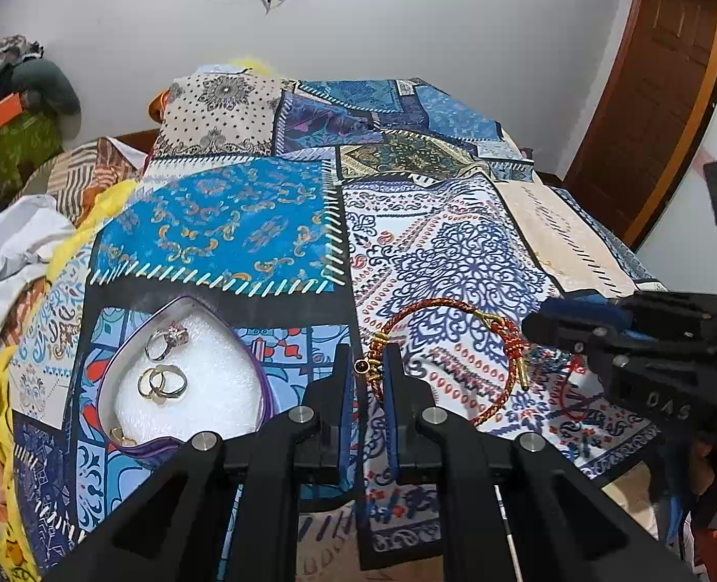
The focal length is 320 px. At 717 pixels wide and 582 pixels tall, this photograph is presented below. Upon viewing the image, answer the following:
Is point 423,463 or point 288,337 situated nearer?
point 423,463

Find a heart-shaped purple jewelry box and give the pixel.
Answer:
(188,381)

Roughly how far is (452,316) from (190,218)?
0.225m

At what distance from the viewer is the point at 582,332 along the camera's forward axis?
0.394 ft

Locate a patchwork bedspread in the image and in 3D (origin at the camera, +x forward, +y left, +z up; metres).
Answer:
[446, 262], at (0.220, -0.063, 0.020)

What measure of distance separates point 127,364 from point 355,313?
156mm

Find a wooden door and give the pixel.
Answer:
(663,71)

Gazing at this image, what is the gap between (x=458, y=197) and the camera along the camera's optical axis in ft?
0.936

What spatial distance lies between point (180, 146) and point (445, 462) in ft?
1.876

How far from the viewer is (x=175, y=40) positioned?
0.846 metres

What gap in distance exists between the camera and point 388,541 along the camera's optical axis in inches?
3.73

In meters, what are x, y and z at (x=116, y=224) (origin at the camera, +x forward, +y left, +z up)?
(0.216, 0.216, 0.055)

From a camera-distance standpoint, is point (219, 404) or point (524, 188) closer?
point (219, 404)

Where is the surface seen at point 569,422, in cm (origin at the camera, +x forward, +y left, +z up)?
(13.1, -11.1, -7.2)

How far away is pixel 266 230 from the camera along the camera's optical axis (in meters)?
0.259

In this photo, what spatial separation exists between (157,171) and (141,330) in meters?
0.403

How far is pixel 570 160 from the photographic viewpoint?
5.746 ft

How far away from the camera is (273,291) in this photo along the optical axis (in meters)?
0.227

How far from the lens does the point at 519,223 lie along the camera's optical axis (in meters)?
0.275

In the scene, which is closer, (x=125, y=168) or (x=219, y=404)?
(x=219, y=404)
